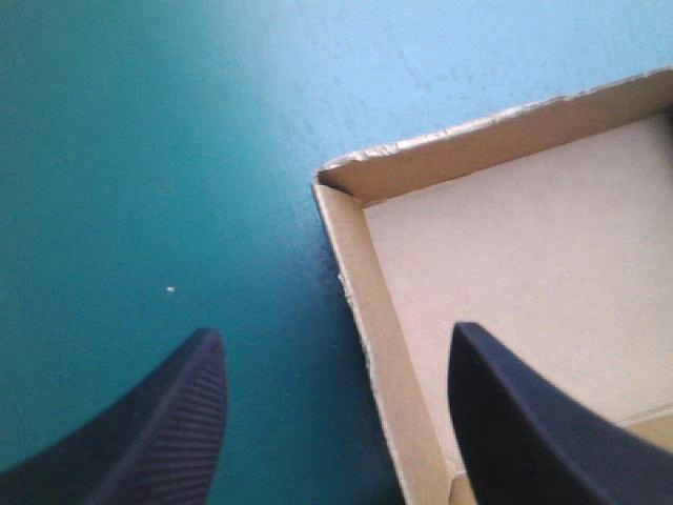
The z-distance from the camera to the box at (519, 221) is 13 in.
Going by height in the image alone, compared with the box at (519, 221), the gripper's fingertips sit lower.
